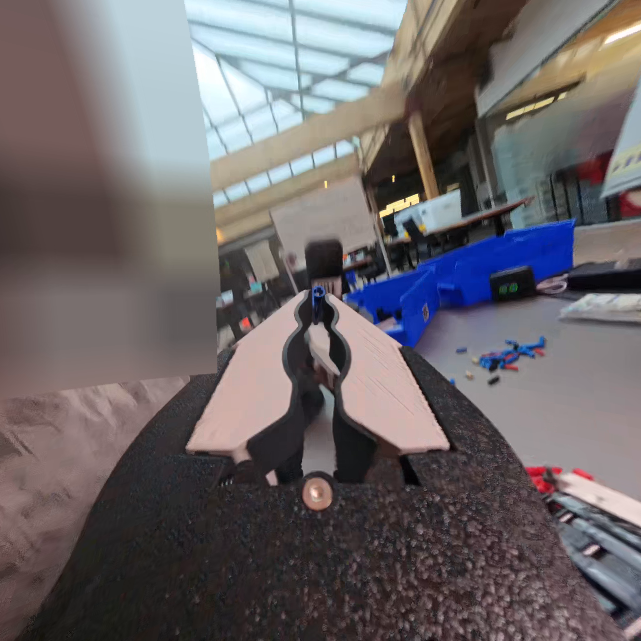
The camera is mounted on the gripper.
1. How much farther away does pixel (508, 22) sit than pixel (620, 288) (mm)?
3598 millimetres farther.
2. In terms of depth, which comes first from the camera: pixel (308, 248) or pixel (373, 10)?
Pixel (308, 248) is closer to the camera.
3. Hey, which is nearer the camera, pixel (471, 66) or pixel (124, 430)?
Pixel (124, 430) is the nearer one.
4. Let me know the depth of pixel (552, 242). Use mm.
That's 596 millimetres.
